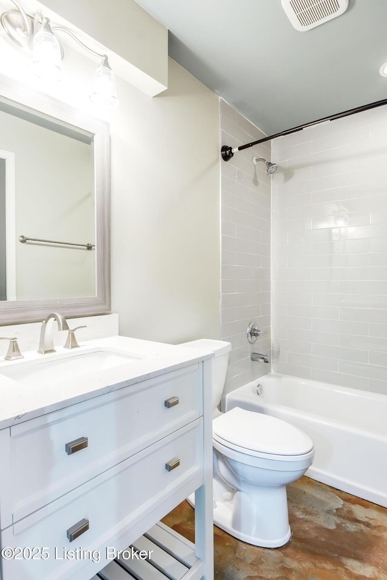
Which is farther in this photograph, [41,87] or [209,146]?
[209,146]

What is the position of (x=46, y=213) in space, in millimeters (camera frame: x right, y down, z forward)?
(-579, -302, 1219)

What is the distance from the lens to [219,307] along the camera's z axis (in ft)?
6.97

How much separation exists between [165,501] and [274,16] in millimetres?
2047

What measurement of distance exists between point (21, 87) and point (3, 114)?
0.13 m

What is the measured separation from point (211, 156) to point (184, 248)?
0.70 meters

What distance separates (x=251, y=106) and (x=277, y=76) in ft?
1.12

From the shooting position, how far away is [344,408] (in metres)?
2.26

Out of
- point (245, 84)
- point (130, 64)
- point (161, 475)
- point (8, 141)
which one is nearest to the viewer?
point (161, 475)

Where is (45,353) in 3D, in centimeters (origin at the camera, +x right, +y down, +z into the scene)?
(-52, 22, 108)

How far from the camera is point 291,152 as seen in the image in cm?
264

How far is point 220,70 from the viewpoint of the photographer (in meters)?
1.83

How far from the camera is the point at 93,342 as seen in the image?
4.25 feet

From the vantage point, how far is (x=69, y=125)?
128cm

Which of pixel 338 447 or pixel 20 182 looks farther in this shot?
pixel 338 447

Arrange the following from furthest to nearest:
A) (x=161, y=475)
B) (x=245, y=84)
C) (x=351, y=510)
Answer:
(x=245, y=84)
(x=351, y=510)
(x=161, y=475)

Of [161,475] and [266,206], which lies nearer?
[161,475]

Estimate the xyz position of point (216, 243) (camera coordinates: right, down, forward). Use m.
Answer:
(0.15, -0.32, 2.10)

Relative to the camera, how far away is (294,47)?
1650mm

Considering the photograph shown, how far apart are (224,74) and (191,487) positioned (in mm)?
2143

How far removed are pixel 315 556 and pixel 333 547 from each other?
11 centimetres

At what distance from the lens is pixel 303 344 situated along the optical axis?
8.50 feet

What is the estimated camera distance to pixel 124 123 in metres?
1.48
